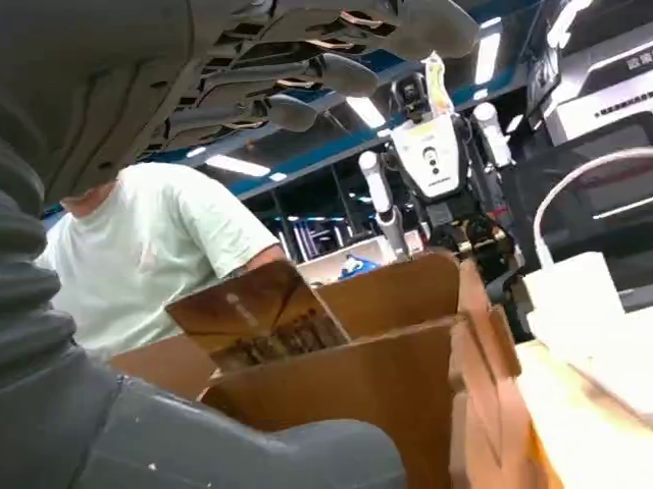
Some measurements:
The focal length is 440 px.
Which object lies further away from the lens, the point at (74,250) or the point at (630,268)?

It's the point at (630,268).

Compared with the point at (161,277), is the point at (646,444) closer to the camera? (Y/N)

Y.

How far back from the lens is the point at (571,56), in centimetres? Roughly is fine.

506 cm, roughly.

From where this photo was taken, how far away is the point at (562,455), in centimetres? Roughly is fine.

Approximately 23 cm.

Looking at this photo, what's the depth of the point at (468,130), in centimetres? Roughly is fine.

Around 224 cm.

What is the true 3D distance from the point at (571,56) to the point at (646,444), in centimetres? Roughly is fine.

610 cm or so.

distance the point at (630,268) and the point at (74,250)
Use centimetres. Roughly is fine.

The distance is about 143 cm.

